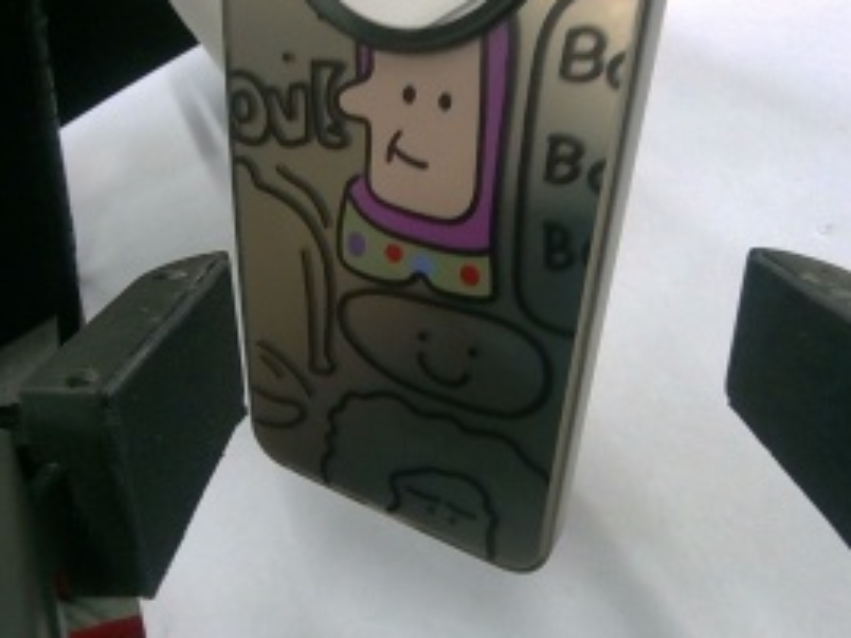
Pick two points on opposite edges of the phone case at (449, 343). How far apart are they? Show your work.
Real size ≈ 9.9 cm
Endpoints: (449, 20), (449, 541)
Size in pixels = 541 − 20 = 521 px
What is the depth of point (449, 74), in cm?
10.8
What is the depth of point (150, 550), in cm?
7.3
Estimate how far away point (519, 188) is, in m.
0.109
